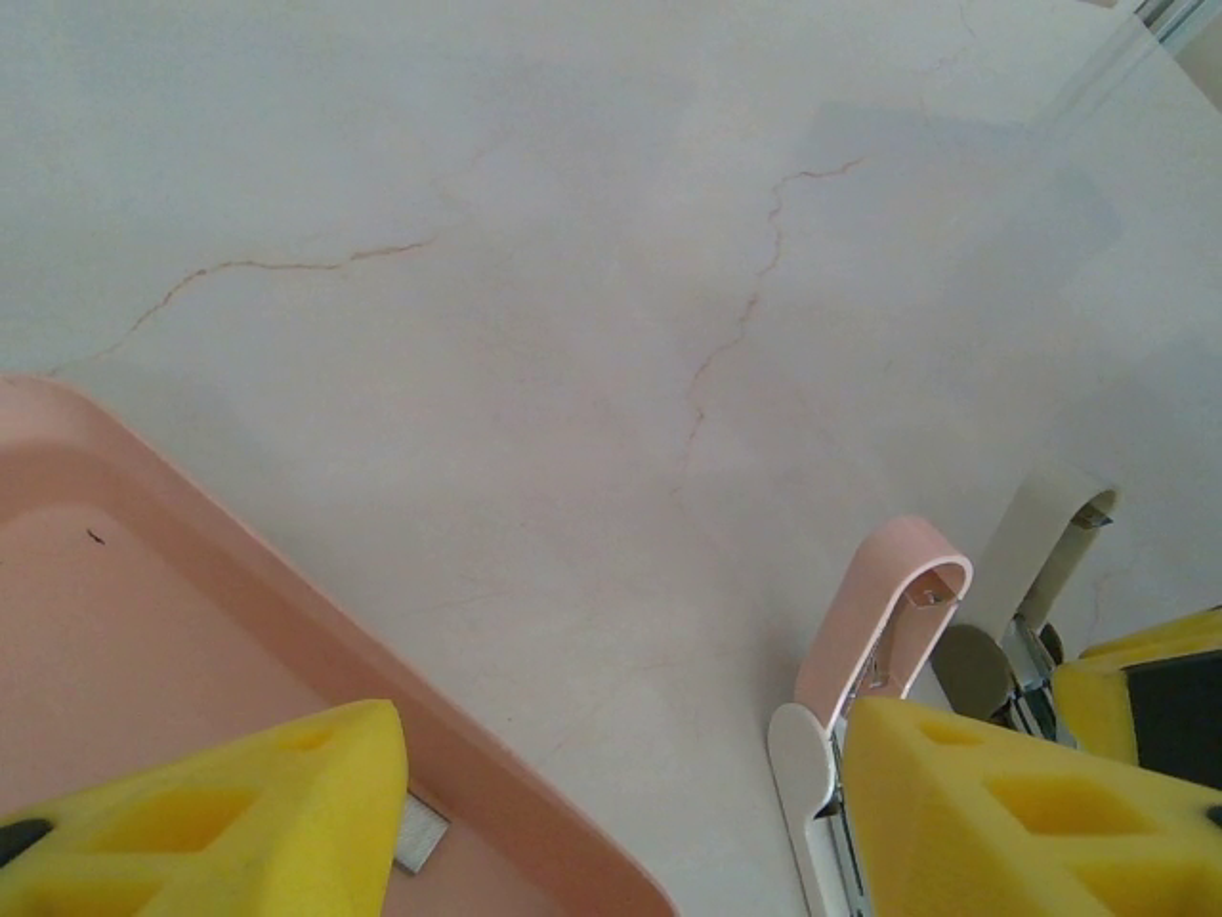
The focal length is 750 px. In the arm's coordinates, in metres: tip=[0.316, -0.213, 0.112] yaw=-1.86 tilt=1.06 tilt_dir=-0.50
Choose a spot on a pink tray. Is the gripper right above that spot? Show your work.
Pink tray: at (134, 631)
Where the gripper would land: (512, 805)
Offset right in the picture ≈ -0.080 m
Offset up in the picture ≈ 0.035 m
Picture right, in the arm's axes = (cos(yaw), sin(yaw)) = (cos(-1.86), sin(-1.86)) = (-0.285, -0.958)
Picture up, in the arm's axes = (-sin(yaw), cos(yaw)) = (0.958, -0.285)
Move = offset right × picture right + offset up × picture up = -0.080 × (-0.285, -0.958) + 0.035 × (0.958, -0.285) = (0.056, 0.067) m
Goal = tip + move = (0.316, -0.213) + (0.056, 0.067) = (0.372, -0.146) m
Length of the move = √(0.056² + 0.067²) = 0.087 m
Lined up (within 0.02 m)? 0.087 ≥ 0.02, so no
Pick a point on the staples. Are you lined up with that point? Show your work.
Staples: at (421, 837)
Where the gripper would land: (512, 805)
Offset right in the picture ≈ -0.012 m
Offset up in the picture ≈ -0.004 m
Picture right, in the arm's axes = (cos(yaw), sin(yaw)) = (cos(-1.86), sin(-1.86)) = (-0.285, -0.958)
Picture up, in the arm's axes = (-sin(yaw), cos(yaw)) = (0.958, -0.285)
Move = offset right × picture right + offset up × picture up = -0.012 × (-0.285, -0.958) + (-0.004) × (0.958, -0.285) = (0.000, 0.013) m
Goal = tip + move = (0.316, -0.213) + (0.000, 0.013) = (0.316, -0.200) m
Length of the move = √(0.000² + 0.013²) = 0.013 m
Lined up (within 0.02 m)? 0.013 < 0.02, so yes
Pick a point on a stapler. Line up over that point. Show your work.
Stapler: at (875, 639)
Where the gripper would land: (512, 805)
Offset right in the picture ≈ 0.076 m
Offset up in the picture ≈ 0.035 m
Picture right, in the arm's axes = (cos(yaw), sin(yaw)) = (cos(-1.86), sin(-1.86)) = (-0.285, -0.958)
Picture up, in the arm's axes = (-sin(yaw), cos(yaw)) = (0.958, -0.285)
Move = offset right × picture right + offset up × picture up = 0.076 × (-0.285, -0.958) + 0.035 × (0.958, -0.285) = (0.012, -0.083) m
Goal = tip + move = (0.316, -0.213) + (0.012, -0.083) = (0.328, -0.296) m
Length of the move = √(0.012² + (-0.083)²) = 0.084 m
Already lined up (within 0.02 m)? 0.084 ≥ 0.02, so no
